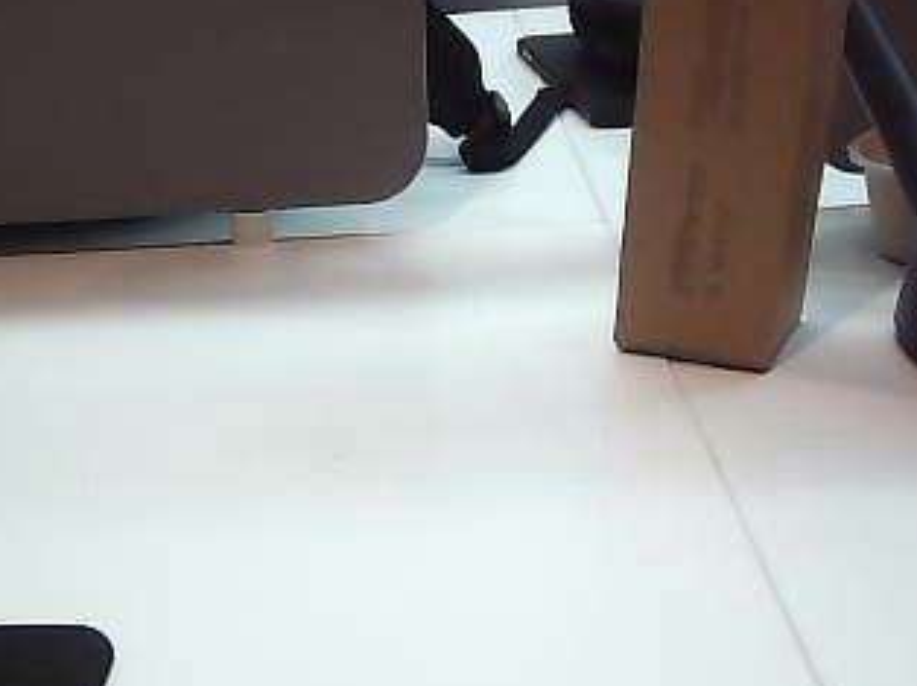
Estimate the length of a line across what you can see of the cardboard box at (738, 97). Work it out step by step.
Actual span ≈ 7.4 cm
Edge pixels: (639, 84), (833, 111)
Span in the image = √((833 − 639)² + (111 − 84)²) = 196 px
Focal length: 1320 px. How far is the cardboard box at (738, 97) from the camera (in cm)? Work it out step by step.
Depth = focal length × actual span ÷ span in the image = 1320 × 7.4 ÷ 196 = 49.8 cm
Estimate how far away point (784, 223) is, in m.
0.520
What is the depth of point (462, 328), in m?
0.619
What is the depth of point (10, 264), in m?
0.753
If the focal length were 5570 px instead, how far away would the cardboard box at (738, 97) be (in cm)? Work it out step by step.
Depth = focal length × actual span ÷ span in the image = 5570 × 7.4 ÷ 196 = 210.3 cm
